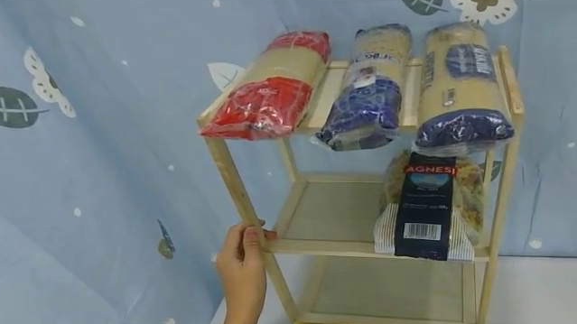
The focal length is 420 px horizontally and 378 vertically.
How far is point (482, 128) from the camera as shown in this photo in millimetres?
302

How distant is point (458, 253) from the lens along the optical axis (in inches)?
17.03

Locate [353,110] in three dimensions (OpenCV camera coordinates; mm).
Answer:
(52, -45, 339)

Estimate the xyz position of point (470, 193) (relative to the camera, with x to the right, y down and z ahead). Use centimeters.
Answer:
(22.5, 4.1, 49.3)

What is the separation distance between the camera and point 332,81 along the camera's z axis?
1.660 ft

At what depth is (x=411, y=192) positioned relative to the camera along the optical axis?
48.4cm

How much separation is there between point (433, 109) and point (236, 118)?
164 mm

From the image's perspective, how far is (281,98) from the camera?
0.382 metres

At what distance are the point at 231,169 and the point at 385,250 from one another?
19.9cm

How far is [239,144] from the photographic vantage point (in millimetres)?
753

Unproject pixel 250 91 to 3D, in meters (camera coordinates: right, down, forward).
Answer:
(-0.031, -0.067, 0.394)

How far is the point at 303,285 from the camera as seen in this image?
0.726m

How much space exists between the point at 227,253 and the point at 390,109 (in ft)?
0.976

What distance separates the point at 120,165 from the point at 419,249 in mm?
411

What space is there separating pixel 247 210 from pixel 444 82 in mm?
279

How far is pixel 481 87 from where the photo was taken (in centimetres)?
34.5

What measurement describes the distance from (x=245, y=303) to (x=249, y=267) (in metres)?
0.048

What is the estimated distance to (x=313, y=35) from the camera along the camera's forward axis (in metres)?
0.538
